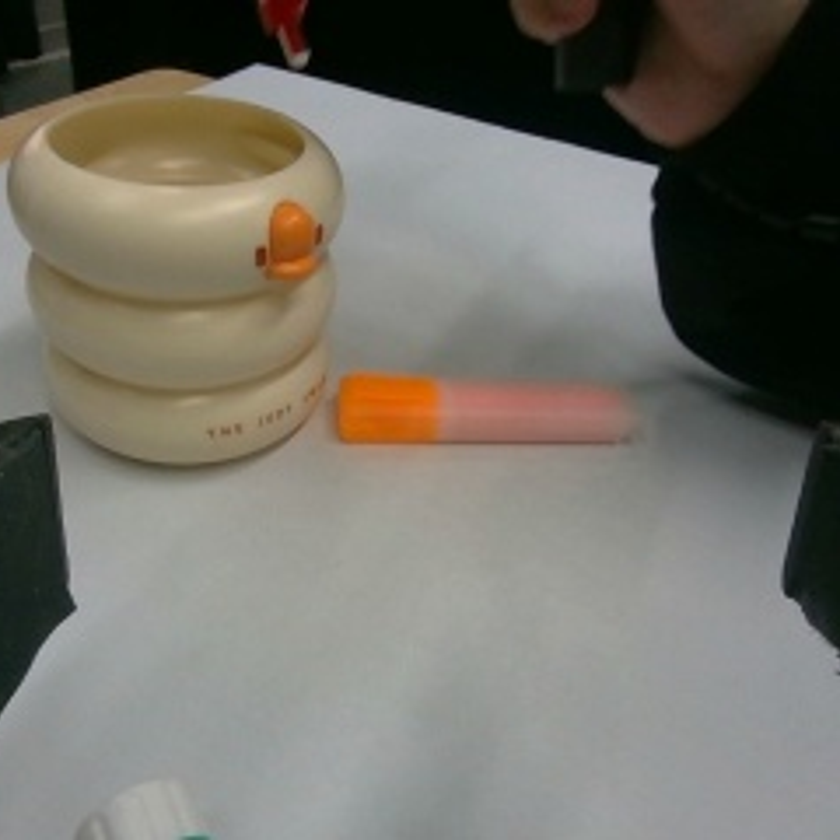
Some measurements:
### Which way, right or left, is the correct direction to pan the camera to centre the cream ringed pen holder at (176, 190)?
left

### Sweeping your eyes across from the right edge, would the cream ringed pen holder at (176, 190) be seen after or before the midpoint?
after

